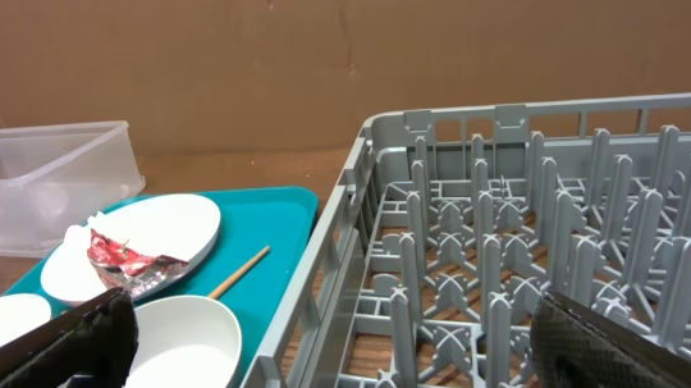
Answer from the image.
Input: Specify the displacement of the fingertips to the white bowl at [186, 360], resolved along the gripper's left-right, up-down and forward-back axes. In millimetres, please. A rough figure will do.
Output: left by 111 mm, down by 197 mm and forward by 148 mm
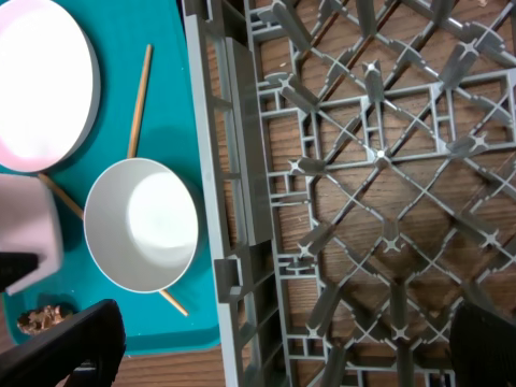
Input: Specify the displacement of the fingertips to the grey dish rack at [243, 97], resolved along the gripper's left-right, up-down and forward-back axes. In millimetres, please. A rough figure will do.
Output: left by 34 mm, up by 25 mm and forward by 207 mm
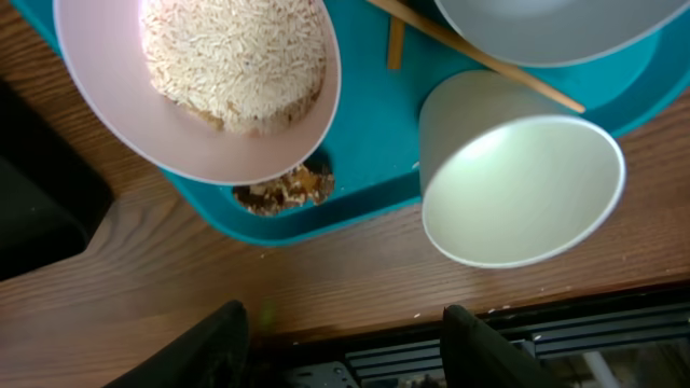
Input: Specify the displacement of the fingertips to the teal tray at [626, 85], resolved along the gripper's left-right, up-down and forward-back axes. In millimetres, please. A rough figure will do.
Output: right by 157 mm, up by 42 mm and forward by 130 mm
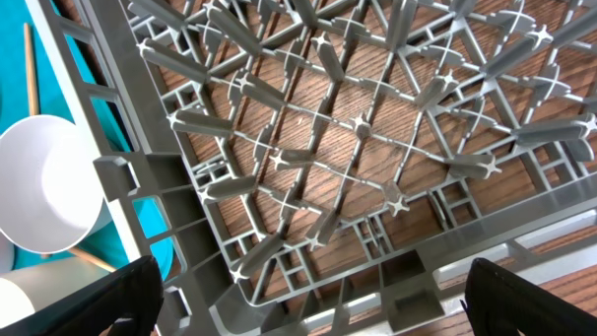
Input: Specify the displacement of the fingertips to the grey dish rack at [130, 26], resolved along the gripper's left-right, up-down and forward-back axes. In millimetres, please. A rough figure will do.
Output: left by 171 mm, up by 60 mm and forward by 245 mm
